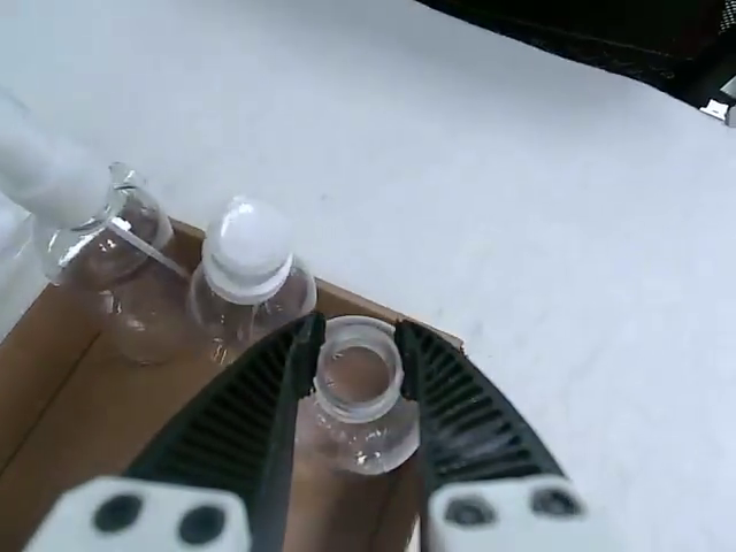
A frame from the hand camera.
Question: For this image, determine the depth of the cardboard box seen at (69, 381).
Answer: 236 millimetres

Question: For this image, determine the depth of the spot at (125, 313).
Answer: 197 millimetres

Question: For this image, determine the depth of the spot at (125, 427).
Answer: 232 millimetres

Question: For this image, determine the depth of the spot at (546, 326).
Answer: 279 millimetres

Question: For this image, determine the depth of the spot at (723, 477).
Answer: 250 millimetres

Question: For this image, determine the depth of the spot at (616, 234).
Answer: 312 millimetres

